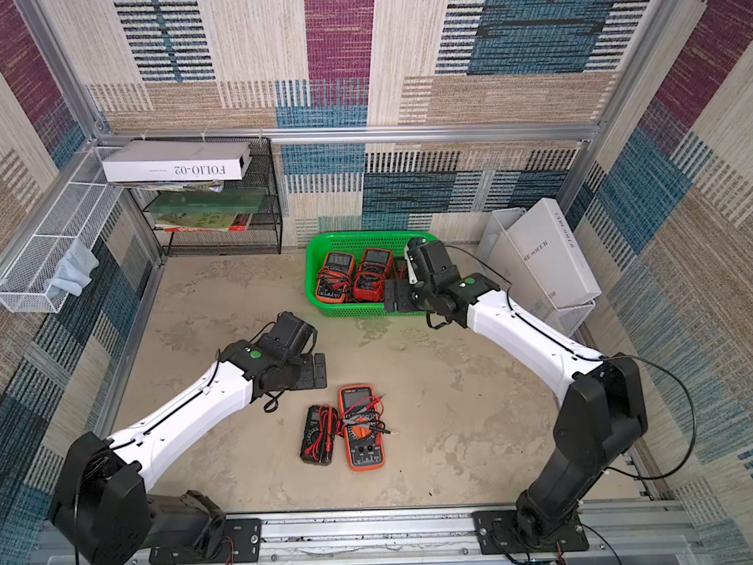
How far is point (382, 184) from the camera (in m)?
1.105
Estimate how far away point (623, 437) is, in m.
0.480
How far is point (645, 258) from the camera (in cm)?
85.7
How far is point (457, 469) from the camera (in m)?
0.833
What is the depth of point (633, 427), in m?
0.486
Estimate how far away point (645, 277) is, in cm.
85.8
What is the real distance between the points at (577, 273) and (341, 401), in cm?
58.6
